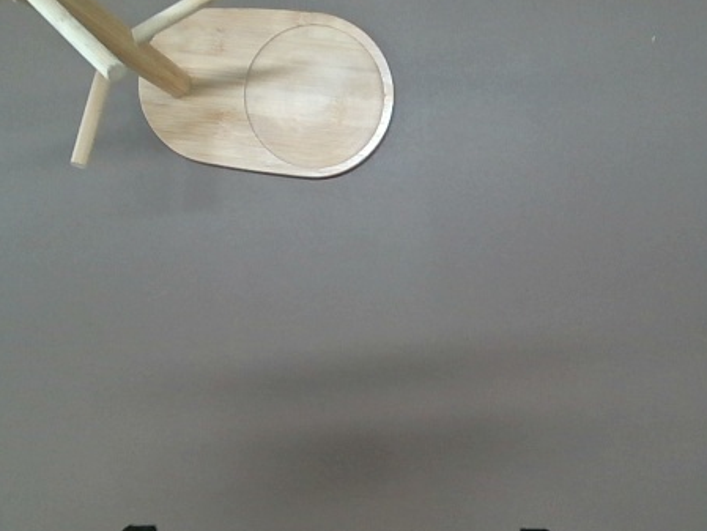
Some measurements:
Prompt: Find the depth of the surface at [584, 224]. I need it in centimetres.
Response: It's roughly 53.3cm from the lens.

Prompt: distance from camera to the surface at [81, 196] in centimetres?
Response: Depth: 55.4cm.

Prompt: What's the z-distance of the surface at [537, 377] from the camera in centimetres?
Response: Roughly 54.4cm from the viewpoint.

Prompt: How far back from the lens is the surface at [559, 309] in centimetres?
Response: I'd say 53.9cm.

